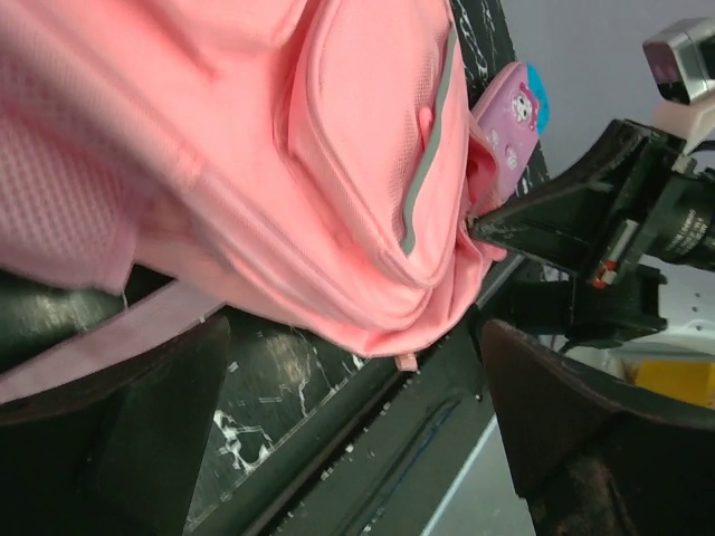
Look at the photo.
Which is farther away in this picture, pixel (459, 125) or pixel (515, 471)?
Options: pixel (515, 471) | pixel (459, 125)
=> pixel (459, 125)
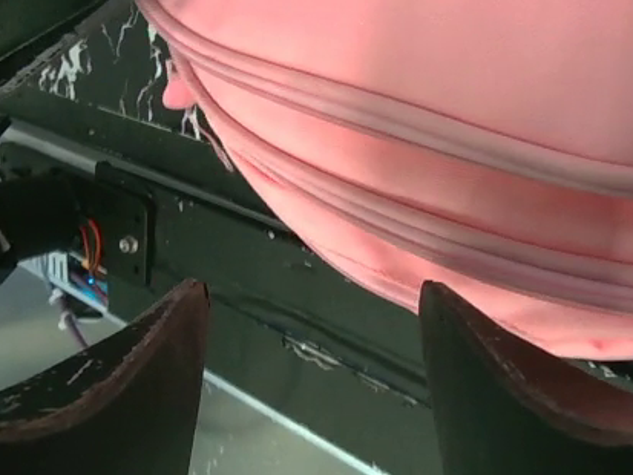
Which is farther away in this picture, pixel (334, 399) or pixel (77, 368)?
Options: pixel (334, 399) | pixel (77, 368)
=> pixel (334, 399)
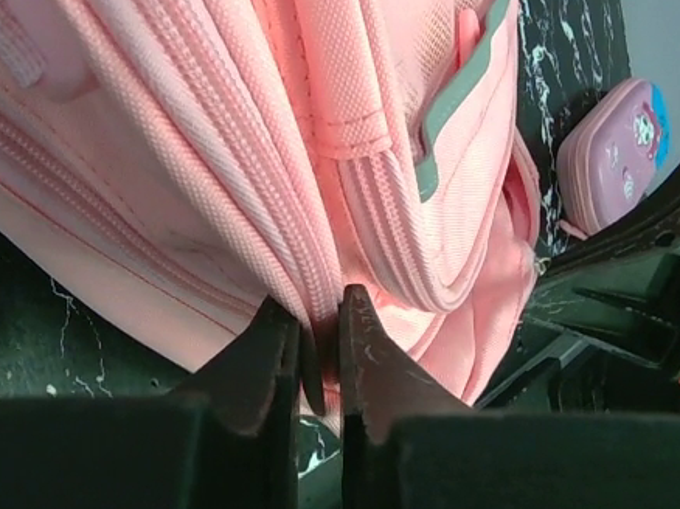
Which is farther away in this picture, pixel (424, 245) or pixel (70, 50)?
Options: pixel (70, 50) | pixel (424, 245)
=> pixel (424, 245)
